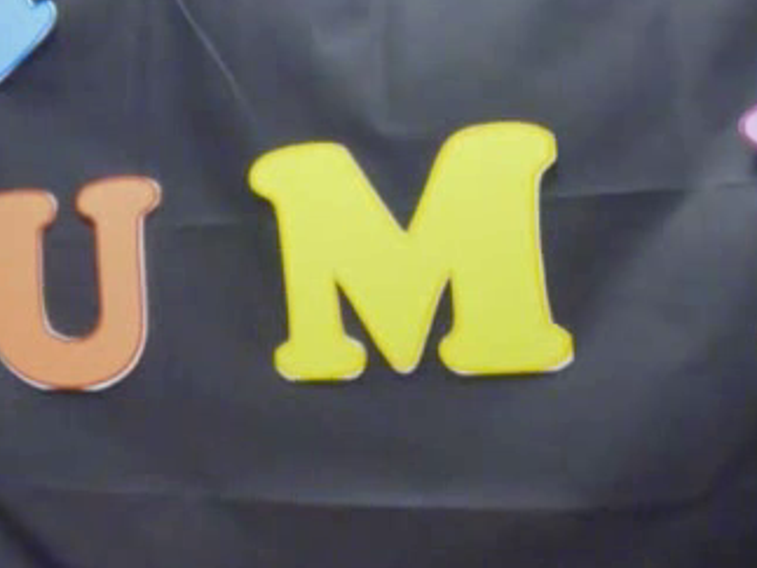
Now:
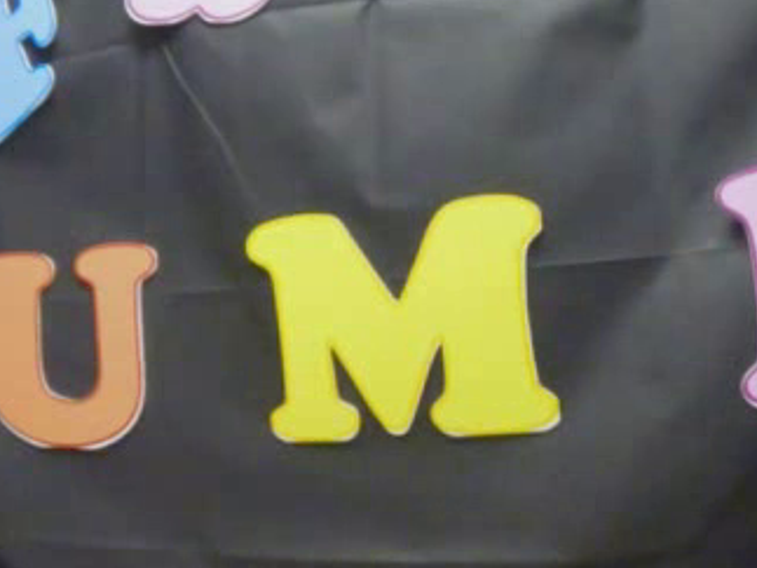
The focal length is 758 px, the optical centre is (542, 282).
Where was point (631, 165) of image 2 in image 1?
[651, 95]
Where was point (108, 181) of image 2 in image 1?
[111, 115]
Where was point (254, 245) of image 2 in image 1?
[258, 176]
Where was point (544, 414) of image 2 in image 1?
[557, 352]
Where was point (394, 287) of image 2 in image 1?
[402, 219]
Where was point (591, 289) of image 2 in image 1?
[607, 221]
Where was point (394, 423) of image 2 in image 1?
[401, 361]
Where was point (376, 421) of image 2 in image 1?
[382, 358]
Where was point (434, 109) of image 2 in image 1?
[445, 36]
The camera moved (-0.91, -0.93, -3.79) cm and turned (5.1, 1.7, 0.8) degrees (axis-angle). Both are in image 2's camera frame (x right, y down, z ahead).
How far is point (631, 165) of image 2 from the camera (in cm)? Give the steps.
Match in image 1: (651, 95)
Lens distortion: too large to triangulate
Depth ≈ 86.7 cm
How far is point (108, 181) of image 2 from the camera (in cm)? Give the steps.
Match in image 1: (111, 115)
Lens distortion: too large to triangulate
Depth ≈ 89.9 cm
